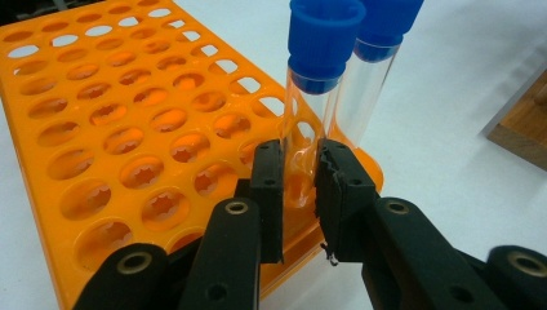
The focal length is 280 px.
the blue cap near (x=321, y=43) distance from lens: 5 cm
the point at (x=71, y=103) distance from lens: 14 cm
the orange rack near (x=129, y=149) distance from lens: 13 cm
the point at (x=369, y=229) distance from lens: 7 cm
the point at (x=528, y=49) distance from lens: 27 cm
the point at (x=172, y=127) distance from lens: 14 cm
